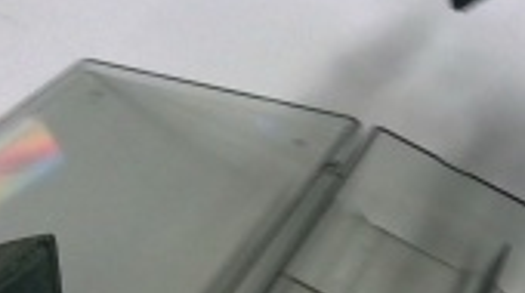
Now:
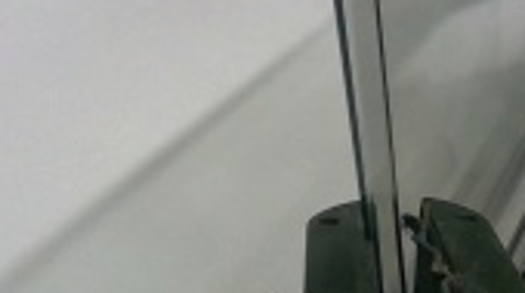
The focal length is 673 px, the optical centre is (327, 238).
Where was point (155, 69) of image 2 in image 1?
out of view
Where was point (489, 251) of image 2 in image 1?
on the gripper
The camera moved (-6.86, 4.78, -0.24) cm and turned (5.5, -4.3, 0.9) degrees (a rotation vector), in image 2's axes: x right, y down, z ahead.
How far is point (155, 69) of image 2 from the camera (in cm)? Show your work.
Match in image 1: out of view, so can't triangulate
Estimated depth ≈ 25.6 cm
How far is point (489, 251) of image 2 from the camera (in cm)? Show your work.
Match in image 1: it moves with the camera, so can't triangulate
Estimated depth ≈ 9.1 cm
